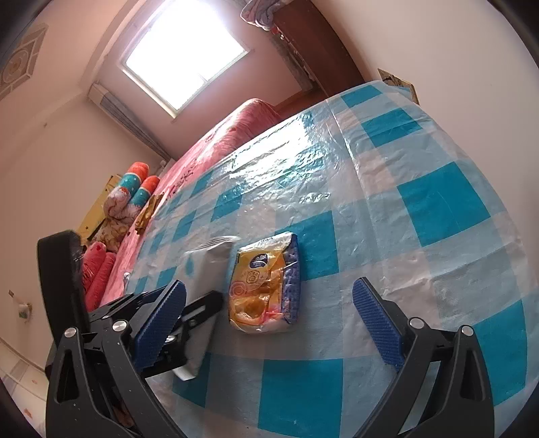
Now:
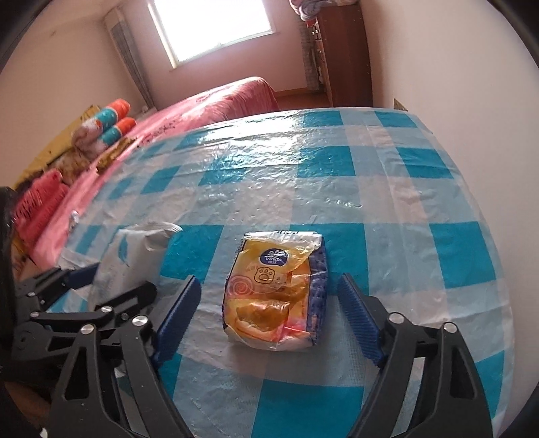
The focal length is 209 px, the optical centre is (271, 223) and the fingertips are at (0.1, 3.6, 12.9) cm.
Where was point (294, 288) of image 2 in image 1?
[272, 281]
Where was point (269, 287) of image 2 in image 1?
[256, 285]
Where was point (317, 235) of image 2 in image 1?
[289, 234]
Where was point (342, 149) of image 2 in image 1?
[313, 147]
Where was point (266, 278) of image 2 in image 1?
[253, 279]
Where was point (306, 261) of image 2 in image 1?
[281, 257]
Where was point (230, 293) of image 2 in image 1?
[231, 296]
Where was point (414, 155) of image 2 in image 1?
[379, 123]
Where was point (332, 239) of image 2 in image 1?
[306, 232]
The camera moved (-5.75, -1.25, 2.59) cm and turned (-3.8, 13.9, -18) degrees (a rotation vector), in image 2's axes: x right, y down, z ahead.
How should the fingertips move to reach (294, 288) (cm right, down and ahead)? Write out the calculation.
Match in image 1: (272, 281)
Lens distortion: small
Without the rotation = (272, 281) rotated by (3.8, -13.9, 18) degrees = (205, 258)
Disparity in x = 205 − 294 = -89 px
Pixels from centre = 205 − 271 = -66 px
Depth = (focal length × move right − pixels from centre × move ahead) / disparity = (209 × (-5.75) − (-66) × 2.59) / (-89) = (-1201.75 − (-170.94)) / (-89) = -1030.81 / (-89) = 11.6 cm
Right of the camera ≈ 1.3 cm
Down from the camera ≈ 3.8 cm
Offset = (right, down, depth) − fingertips = (1.3, 3.8, 11.6) − (0.1, 3.6, 12.9) = (1.2, 0.2, -1.3) cm
Between the fingers? yes
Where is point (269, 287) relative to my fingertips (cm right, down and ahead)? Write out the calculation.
Match in image 1: (256, 285)
Lens distortion: small
Without the rotation = (256, 285) rotated by (3.8, -13.9, 18) degrees = (187, 257)
Disparity in x = 187 − 269 = -82 px
Pixels from centre = 187 − 271 = -84 px
Depth = (focal length × move right − pixels from centre × move ahead) / disparity = (209 × (-5.75) − (-84) × 2.59) / (-82) = (-1201.75 − (-217.56)) / (-82) = -984.19 / (-82) = 12.0 cm
Right of the camera = (x − centre x) × depth / focal length = (269 − 271) × 12.0 / 209 = -0.1 cm
Down from the camera = (y − centre y) × depth / focal length = (287 − 223) × 12.0 / 209 = 3.7 cm
Offset = (right, down, depth) − fingertips = (-0.1, 3.7, 12.0) − (0.1, 3.6, 12.9) = (-0.2, 0.1, -0.9) cm
Between the fingers? yes
